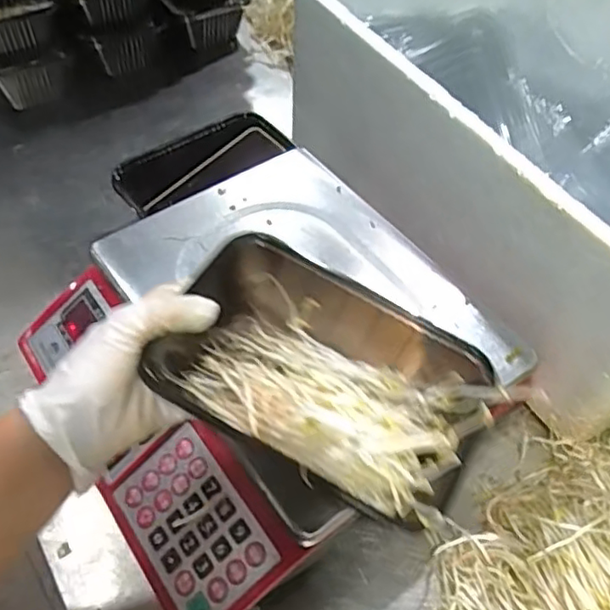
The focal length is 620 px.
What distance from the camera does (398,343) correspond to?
38.9 cm

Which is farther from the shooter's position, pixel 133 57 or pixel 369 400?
pixel 133 57

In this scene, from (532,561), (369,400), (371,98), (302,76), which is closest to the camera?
(369,400)

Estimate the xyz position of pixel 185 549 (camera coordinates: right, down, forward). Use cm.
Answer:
(-8.1, 16.5, 42.2)

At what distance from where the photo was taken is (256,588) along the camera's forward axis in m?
0.397

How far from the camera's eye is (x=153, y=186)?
654mm

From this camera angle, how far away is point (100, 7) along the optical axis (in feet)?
2.406

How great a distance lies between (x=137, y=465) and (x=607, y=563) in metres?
0.333

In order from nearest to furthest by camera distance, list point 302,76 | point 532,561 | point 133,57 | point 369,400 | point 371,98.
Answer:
point 369,400 → point 532,561 → point 371,98 → point 302,76 → point 133,57

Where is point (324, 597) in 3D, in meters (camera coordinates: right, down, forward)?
(0.015, 0.213, 0.453)

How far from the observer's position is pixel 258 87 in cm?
81.1

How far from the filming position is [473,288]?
0.567 m

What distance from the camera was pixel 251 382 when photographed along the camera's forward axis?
388mm

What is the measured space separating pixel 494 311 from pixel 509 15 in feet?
1.206

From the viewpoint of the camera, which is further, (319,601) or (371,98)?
(371,98)

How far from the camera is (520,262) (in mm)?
488

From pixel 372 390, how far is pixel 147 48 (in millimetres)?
622

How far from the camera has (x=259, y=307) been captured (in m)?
0.412

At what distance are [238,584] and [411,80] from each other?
1.323 feet

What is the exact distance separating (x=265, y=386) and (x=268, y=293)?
0.062m

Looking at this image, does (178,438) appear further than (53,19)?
No

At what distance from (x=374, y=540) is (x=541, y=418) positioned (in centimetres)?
17.8

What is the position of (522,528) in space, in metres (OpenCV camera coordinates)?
(0.161, 0.165, 0.461)
